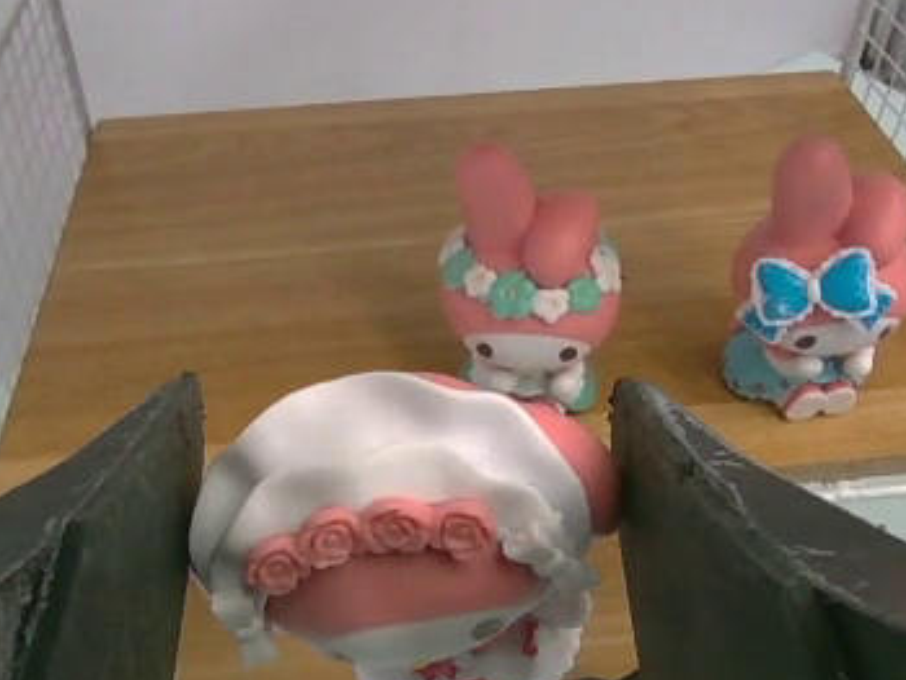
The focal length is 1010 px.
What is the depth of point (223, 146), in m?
0.371
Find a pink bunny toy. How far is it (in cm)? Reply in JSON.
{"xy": [824, 285], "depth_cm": 23.0}
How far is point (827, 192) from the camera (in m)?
0.226
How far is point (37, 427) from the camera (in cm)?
27.0
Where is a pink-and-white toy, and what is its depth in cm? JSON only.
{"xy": [405, 523], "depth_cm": 11.4}
